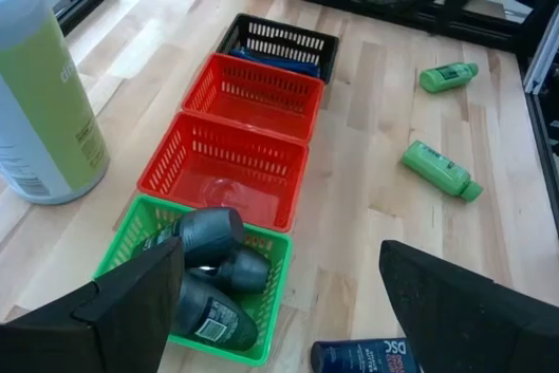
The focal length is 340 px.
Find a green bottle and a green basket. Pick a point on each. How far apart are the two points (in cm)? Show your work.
Green bottle: pixel (435, 168), depth ≈ 41.6 cm
Green basket: pixel (154, 211), depth ≈ 33.2 cm
Offset across the image ≈ 32.2 cm
Depth offset = 41.6 - 33.2 = 8.4 cm
Total distance = √(offset across the image² + depth offset²) = √(32.2² + 8.4²) = 33.3 cm
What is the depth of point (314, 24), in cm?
60.4
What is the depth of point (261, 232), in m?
0.311
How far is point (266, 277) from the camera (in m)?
0.311
